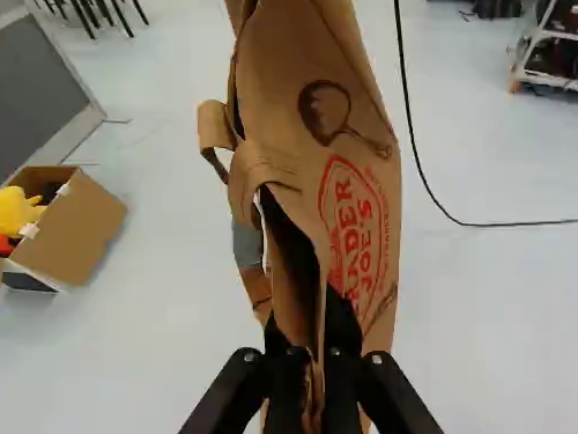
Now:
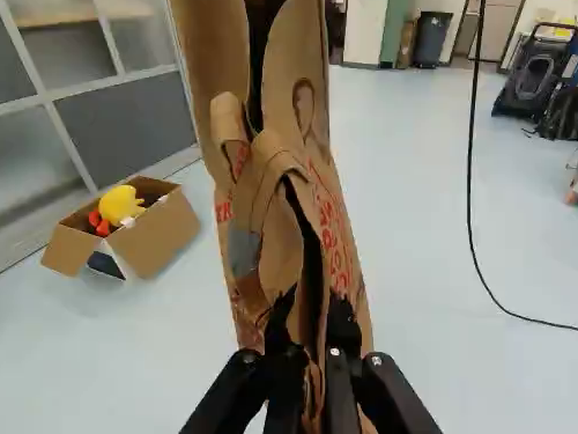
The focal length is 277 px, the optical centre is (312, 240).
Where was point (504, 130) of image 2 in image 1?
[441, 15]
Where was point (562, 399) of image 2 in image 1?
[517, 294]
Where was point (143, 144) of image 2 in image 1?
[21, 122]
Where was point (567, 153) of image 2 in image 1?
[506, 33]
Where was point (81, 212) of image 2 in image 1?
out of view
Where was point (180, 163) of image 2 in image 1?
[81, 134]
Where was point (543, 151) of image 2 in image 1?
[481, 34]
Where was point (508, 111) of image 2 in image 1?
out of view
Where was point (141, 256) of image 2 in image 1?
[64, 262]
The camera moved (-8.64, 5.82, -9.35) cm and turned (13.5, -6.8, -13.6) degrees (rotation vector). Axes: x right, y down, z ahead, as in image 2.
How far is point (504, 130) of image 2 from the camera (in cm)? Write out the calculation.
In image 1: (441, 15)
Lens distortion: small
Without the rotation = (441, 15) rotated by (-13.5, 6.8, 13.6) degrees = (502, 132)
Disparity in x = 502 - 504 = -2 px, too small to triangulate
Estimated depth ~ 315.9 cm
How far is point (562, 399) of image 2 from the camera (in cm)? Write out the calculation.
In image 1: (517, 294)
Lens distortion: too large to triangulate
Estimated depth ~ 94.5 cm
